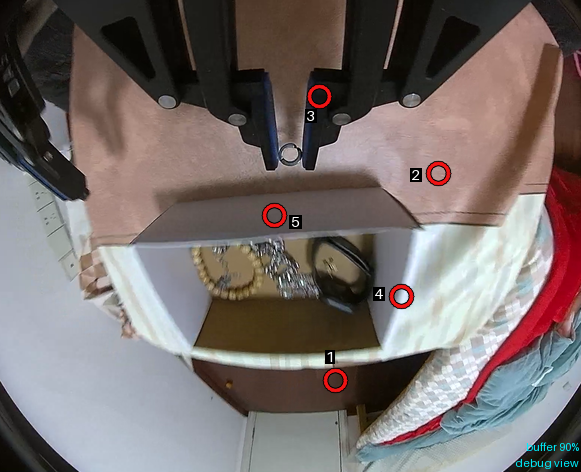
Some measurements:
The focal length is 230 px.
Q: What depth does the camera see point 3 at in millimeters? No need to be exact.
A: 66 millimetres
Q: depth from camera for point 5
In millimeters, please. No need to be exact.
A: 139 millimetres
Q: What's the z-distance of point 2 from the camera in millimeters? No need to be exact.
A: 158 millimetres
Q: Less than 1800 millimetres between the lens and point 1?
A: Yes
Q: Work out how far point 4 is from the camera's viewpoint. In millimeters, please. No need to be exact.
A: 135 millimetres
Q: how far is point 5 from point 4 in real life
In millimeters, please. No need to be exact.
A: 98 millimetres
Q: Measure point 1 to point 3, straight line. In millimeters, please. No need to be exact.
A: 1583 millimetres
